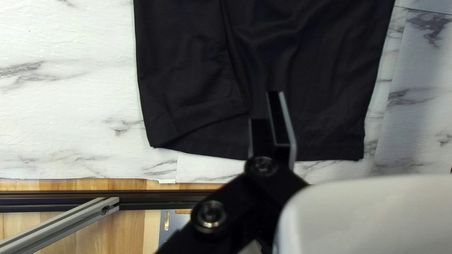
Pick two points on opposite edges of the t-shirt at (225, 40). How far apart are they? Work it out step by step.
Actual size ≈ 34.0 cm
Opposite edges: (136, 40), (384, 40)
Size in the image = 384 - 136 = 248 px
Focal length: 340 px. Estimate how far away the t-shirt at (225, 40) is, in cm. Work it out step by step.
Depth = focal length · actual size / size in the image = 340 · 34.0 / 248 = 46.6 cm
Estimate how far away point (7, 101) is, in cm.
40.9
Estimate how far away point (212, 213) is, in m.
0.095
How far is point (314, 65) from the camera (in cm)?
48.1
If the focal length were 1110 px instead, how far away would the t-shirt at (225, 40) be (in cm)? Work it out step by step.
Depth = focal length · actual size / size in the image = 1110 · 34.0 / 248 = 152.2 cm
